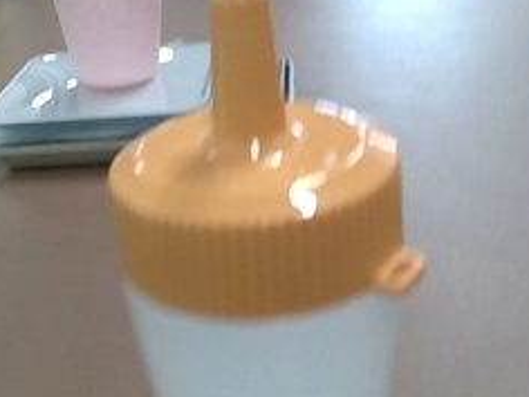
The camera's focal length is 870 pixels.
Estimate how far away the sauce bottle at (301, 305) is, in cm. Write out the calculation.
Physical size ≈ 4.8 cm
Opposite edges: (136, 323), (408, 294)
Size in the image = √((408 − 136)² + (323 − 294)²) = 274 px
Distance = focal length × physical size ÷ size in the image = 870 × 4.8 ÷ 274 = 15.2 cm
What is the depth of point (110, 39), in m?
0.555
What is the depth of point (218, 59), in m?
0.147
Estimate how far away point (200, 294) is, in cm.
14.0
